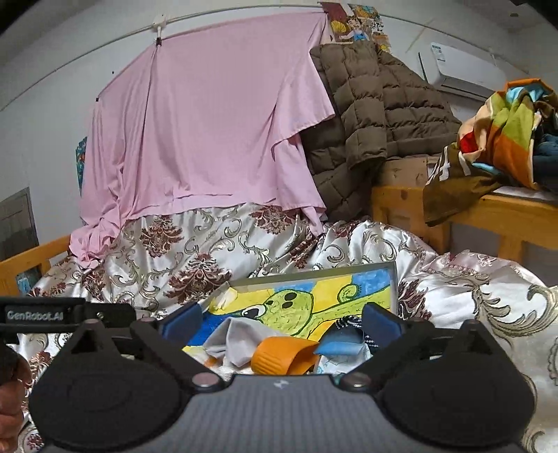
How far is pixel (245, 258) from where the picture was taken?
0.642 m.
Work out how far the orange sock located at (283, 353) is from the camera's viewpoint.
The camera is 0.233 m from the orange sock located at (283, 353).
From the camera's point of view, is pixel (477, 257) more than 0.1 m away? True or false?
true
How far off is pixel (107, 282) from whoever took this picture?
Around 0.555 m.
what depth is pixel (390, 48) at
Maybe 1.083 m.
